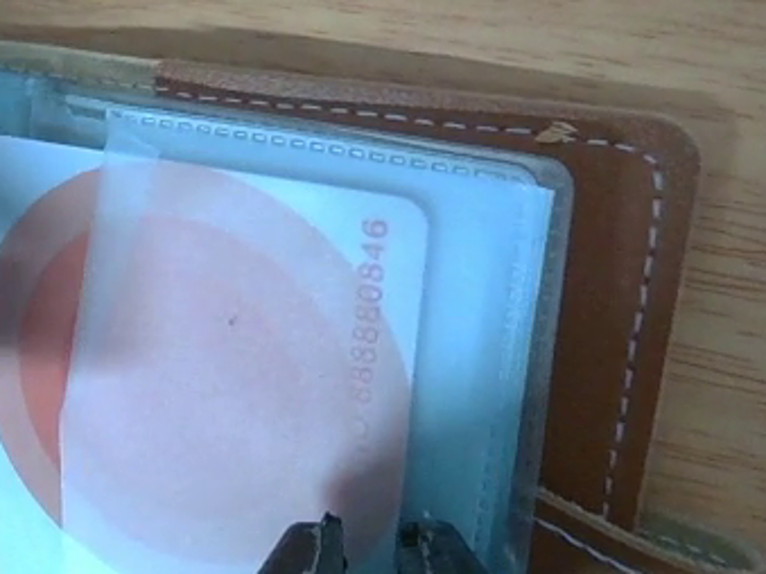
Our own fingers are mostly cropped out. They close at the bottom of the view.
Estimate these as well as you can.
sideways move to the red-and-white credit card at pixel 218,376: left: 1.7 cm
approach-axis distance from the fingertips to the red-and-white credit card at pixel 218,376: 1.0 cm
